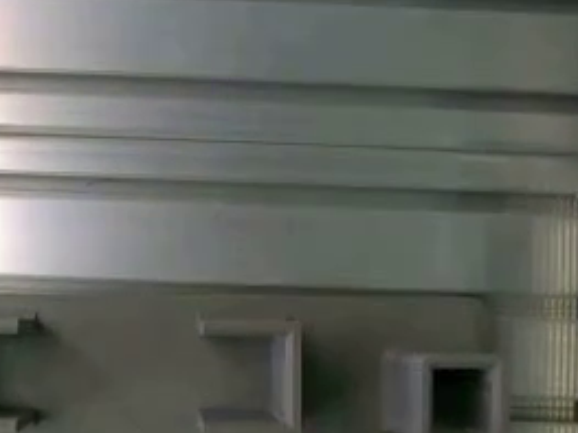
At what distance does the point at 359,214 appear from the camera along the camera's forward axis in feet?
1.118

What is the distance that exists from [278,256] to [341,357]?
0.045 metres

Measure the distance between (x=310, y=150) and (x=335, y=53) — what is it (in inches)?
1.52

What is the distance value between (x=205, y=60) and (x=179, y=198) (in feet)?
0.179

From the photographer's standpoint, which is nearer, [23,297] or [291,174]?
[23,297]

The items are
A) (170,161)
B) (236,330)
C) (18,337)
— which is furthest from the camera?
(170,161)

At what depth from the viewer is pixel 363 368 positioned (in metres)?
0.330

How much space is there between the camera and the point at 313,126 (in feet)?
1.123

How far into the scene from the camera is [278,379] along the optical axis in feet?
1.003

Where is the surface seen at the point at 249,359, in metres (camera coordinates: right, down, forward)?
(-0.015, 0.053, 0.323)

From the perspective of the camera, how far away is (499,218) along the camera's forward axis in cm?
34.8

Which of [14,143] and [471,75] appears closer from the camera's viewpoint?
[14,143]

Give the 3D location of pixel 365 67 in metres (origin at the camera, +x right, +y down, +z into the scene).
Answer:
(0.029, -0.057, 0.347)

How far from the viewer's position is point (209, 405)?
1.047 ft

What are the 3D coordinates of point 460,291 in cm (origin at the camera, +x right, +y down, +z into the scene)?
(6.5, 2.9, 34.3)

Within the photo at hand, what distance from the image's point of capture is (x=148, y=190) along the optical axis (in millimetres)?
332

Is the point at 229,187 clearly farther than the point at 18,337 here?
Yes

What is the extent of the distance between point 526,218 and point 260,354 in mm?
116

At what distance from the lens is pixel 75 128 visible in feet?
1.082

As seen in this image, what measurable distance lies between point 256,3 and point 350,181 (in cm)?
7.8

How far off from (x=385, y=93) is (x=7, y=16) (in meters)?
0.149

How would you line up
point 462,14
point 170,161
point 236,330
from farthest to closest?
point 462,14 > point 170,161 > point 236,330

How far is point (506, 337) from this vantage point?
1.127ft
